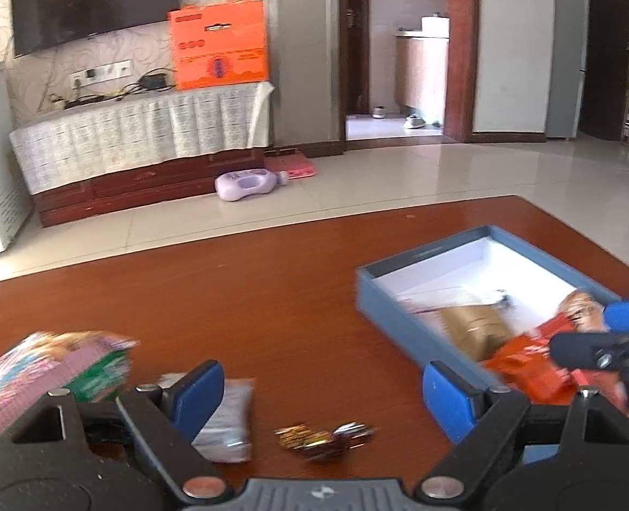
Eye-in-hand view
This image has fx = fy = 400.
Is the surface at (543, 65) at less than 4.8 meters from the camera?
Yes.
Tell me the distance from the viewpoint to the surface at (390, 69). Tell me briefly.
3.57 meters.
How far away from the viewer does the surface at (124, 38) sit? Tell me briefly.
About 1.76 meters.
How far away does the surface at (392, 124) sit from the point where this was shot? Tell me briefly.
Approximately 3.22 meters.
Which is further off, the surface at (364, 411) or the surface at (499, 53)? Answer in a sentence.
The surface at (499, 53) is further.
